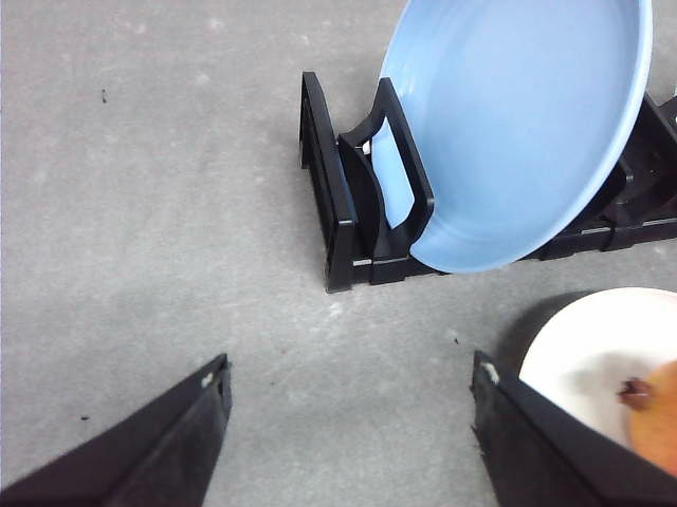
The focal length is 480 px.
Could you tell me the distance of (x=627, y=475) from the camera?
0.246 ft

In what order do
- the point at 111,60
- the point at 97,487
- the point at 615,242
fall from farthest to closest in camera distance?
the point at 111,60, the point at 615,242, the point at 97,487

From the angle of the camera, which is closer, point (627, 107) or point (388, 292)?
point (627, 107)

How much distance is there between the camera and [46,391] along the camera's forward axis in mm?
268

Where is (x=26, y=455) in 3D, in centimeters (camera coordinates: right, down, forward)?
(-17.0, 10.6, 25.0)

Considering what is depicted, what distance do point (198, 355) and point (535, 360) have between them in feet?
0.662

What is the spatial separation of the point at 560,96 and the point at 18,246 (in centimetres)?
33.5

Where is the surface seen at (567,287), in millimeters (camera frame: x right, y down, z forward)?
(154, 25, 345)

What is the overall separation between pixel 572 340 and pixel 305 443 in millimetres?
179

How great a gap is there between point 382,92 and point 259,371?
0.198 meters

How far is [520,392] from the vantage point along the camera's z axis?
0.104 meters

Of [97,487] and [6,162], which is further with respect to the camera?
[6,162]

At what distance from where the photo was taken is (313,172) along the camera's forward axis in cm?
34.6

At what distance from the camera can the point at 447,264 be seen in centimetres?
28.6

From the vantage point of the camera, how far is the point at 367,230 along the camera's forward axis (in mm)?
321

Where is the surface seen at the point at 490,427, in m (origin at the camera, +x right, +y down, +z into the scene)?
(0.031, 0.040, 0.110)

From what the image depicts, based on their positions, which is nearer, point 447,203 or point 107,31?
point 447,203

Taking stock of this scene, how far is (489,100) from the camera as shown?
29.9 cm

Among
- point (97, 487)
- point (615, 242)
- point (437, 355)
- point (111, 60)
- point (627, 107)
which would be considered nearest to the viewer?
point (97, 487)

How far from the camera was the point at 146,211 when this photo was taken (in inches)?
13.20

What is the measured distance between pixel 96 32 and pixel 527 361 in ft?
1.446

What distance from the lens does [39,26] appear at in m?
0.421

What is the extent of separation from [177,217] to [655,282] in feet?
1.143
